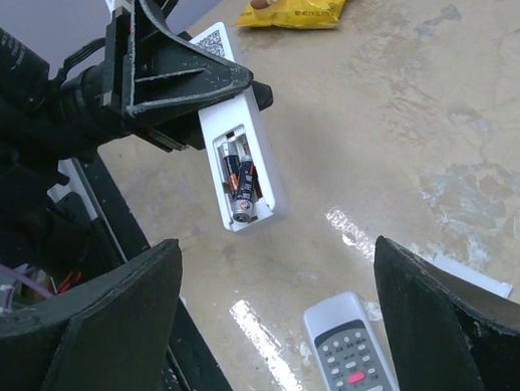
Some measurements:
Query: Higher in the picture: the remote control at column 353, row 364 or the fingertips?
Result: The fingertips.
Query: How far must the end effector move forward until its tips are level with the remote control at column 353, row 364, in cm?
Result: 1.6 centimetres.
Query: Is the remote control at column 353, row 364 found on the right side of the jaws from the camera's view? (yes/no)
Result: Yes.
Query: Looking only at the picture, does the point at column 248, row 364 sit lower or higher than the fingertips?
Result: Lower.
